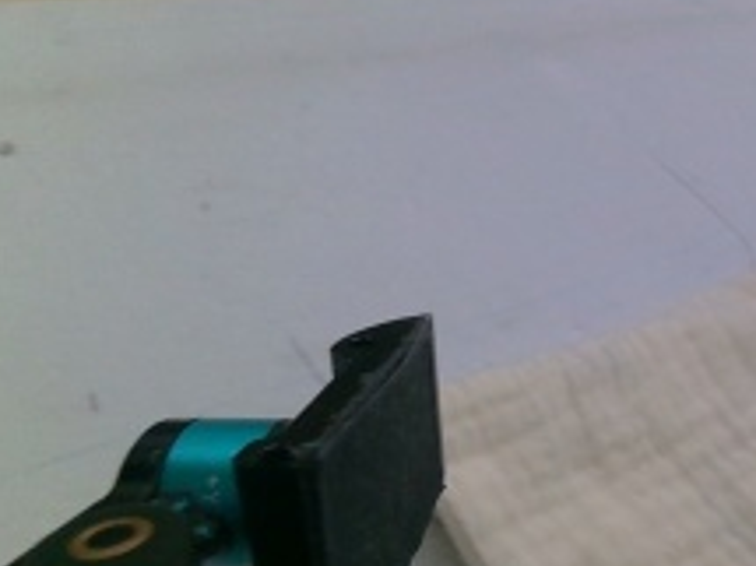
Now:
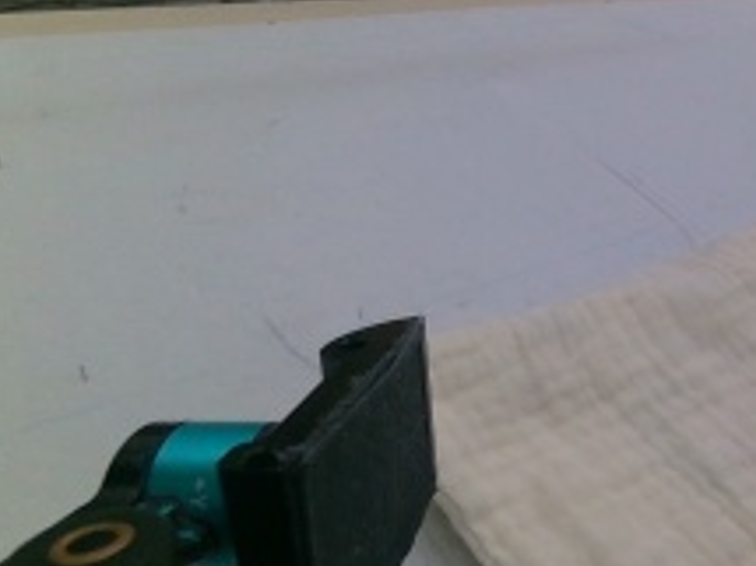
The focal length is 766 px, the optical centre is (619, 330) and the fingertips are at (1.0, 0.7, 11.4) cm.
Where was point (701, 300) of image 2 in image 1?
out of view
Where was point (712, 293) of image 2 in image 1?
out of view
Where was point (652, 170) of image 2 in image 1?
[711, 170]
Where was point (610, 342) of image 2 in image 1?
[669, 384]
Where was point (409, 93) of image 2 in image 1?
[451, 72]
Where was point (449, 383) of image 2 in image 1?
[492, 434]
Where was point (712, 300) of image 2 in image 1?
out of view
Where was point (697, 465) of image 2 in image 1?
out of view
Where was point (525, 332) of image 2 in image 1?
[576, 371]
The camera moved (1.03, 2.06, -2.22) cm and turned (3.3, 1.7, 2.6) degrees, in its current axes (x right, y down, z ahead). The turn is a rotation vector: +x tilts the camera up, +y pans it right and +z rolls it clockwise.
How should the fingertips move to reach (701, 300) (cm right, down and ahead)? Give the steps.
Match in image 1: out of view, so can't triangulate
Estimated depth ≈ 23.7 cm
Right of the camera = (x − centre x) × depth ÷ focal length = (701 − 619) × 23.7 ÷ 766 = 2.5 cm
Down from the camera = (y − centre y) × depth ÷ focal length = (300 − 330) × 23.7 ÷ 766 = -0.9 cm
From the fingertips = (right, down, depth) − fingertips = (2.5, -0.9, 23.7) − (1.0, 0.7, 11.4) = (1.5, -1.6, 12.3) cm
Between the fingers? no
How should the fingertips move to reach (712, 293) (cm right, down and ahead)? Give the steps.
Match in image 1: out of view, so can't triangulate
Estimated depth ≈ 24.0 cm
Right of the camera = (x − centre x) × depth ÷ focal length = (712 − 619) × 24.0 ÷ 766 = 2.9 cm
Down from the camera = (y − centre y) × depth ÷ focal length = (293 − 330) × 24.0 ÷ 766 = -1.2 cm
From the fingertips = (right, down, depth) − fingertips = (2.9, -1.2, 24.0) − (1.0, 0.7, 11.4) = (1.9, -1.9, 12.6) cm
Between the fingers? no
